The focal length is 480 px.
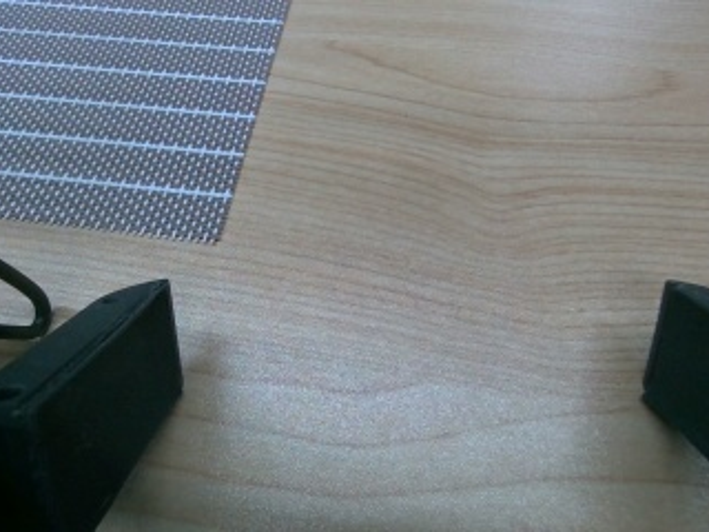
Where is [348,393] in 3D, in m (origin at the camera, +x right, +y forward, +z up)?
(-0.001, 0.096, -0.025)

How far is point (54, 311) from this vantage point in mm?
106

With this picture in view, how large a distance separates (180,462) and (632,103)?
14.1 cm

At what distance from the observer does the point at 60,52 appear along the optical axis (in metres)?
0.142

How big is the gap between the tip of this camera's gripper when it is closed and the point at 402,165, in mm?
33

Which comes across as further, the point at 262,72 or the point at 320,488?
the point at 262,72

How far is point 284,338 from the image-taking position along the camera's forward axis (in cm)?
10.2

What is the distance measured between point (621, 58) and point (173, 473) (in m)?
0.155

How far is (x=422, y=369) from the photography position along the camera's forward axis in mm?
98

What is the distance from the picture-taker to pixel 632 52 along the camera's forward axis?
0.137 meters

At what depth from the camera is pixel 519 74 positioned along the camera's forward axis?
0.439ft

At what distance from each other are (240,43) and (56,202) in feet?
0.221

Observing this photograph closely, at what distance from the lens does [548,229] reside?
0.366ft

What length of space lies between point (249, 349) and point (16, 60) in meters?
0.114

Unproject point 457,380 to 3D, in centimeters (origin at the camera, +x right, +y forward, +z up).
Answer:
(2.1, 9.7, -2.3)

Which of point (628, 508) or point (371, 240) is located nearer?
point (628, 508)

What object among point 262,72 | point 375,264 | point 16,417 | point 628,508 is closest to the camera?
point 16,417

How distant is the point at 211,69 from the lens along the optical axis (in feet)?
0.449

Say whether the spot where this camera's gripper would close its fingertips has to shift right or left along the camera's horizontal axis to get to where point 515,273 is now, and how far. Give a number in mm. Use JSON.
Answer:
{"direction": "right", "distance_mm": 24}

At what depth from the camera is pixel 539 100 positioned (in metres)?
0.129

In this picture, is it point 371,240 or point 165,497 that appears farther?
point 371,240

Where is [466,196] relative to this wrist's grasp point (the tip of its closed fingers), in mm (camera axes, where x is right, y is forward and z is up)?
(15, 4, 23)

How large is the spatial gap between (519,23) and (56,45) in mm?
138

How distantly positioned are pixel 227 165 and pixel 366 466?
7.8 cm

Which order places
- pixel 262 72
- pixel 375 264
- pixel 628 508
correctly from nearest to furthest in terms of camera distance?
1. pixel 628 508
2. pixel 375 264
3. pixel 262 72

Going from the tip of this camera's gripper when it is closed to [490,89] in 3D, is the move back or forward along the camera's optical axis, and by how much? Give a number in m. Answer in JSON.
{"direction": "forward", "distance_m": 0.019}

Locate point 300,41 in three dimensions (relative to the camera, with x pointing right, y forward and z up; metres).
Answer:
(-0.016, 0.141, 0.066)
